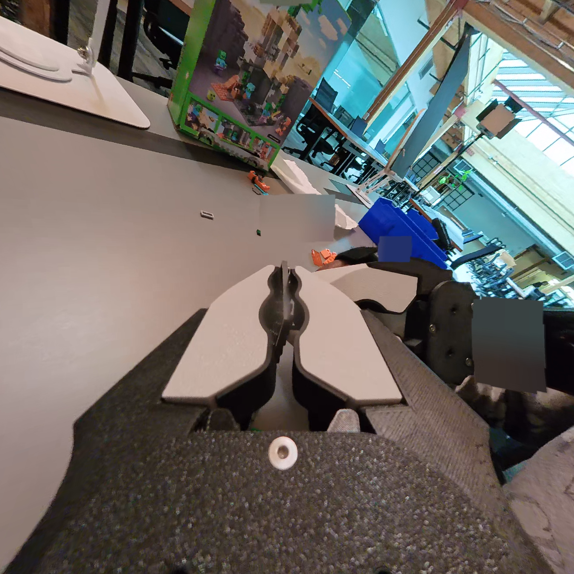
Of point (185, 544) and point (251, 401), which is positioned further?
point (251, 401)

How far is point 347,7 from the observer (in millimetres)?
4575

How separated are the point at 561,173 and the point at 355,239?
6.861 metres

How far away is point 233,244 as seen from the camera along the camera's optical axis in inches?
11.64

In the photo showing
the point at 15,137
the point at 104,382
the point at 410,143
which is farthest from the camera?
the point at 410,143

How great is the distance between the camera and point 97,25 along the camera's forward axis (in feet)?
0.991

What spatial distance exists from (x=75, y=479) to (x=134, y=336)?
0.436 feet

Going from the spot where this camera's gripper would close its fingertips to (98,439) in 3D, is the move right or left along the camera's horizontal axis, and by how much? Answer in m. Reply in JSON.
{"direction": "left", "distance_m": 0.041}

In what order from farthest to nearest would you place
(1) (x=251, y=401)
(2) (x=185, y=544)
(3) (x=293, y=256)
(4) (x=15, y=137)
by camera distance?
(3) (x=293, y=256), (4) (x=15, y=137), (1) (x=251, y=401), (2) (x=185, y=544)

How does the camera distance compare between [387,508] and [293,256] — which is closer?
[387,508]

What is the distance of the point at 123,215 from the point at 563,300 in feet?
24.047

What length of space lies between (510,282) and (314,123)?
4.938 meters

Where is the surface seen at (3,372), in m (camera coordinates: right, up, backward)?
(-0.140, -0.042, -0.119)

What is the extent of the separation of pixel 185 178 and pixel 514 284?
6540 mm

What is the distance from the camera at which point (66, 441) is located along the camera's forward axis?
11.8 centimetres

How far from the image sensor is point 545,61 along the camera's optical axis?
10.906 feet

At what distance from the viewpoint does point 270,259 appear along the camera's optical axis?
1.066ft

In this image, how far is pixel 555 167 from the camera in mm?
4694

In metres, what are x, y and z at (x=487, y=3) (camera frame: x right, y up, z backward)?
(2.895, 4.084, -3.472)

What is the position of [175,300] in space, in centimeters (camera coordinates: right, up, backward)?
(-9.3, -1.1, -20.2)

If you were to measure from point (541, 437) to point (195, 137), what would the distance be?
0.646 meters

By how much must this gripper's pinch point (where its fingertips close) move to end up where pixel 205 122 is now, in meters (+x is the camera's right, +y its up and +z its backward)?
(-0.133, 0.262, -0.253)

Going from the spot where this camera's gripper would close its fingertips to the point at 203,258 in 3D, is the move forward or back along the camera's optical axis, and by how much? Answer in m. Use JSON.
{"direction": "forward", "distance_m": 0.108}

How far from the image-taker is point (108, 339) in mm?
155

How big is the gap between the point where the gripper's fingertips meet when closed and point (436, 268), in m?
0.112

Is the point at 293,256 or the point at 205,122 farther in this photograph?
the point at 205,122

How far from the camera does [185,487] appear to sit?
0.044 metres
